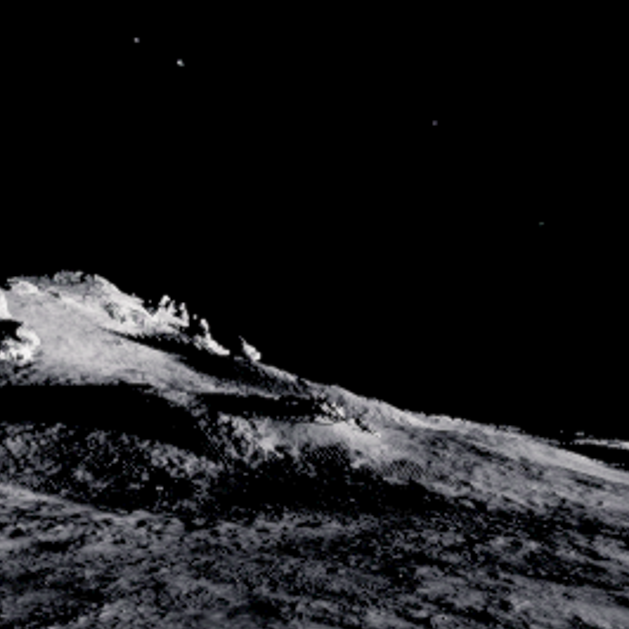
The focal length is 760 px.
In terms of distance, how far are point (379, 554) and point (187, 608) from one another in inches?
253

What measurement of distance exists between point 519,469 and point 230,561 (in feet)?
105

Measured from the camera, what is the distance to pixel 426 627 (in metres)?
8.78

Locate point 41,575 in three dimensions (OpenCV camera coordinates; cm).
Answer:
(-403, 405, 1180)

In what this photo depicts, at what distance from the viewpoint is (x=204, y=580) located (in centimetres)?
1176

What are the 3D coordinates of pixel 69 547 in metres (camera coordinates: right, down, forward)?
(-4.53, 4.55, 14.81)

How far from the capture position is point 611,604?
10.9m

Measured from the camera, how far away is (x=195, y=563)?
13.3 m

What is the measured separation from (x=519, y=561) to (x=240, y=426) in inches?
1080

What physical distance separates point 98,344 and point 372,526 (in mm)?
58271

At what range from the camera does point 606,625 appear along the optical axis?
30.8 ft

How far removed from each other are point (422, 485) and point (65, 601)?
24505 millimetres

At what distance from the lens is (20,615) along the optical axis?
913 cm

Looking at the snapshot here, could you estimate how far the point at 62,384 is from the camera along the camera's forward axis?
52962 mm

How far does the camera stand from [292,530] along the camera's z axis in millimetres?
19206

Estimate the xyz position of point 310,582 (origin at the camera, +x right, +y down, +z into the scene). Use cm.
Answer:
(-1, 435, 1180)

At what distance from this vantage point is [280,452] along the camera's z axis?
1530 inches

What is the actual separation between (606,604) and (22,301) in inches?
3149
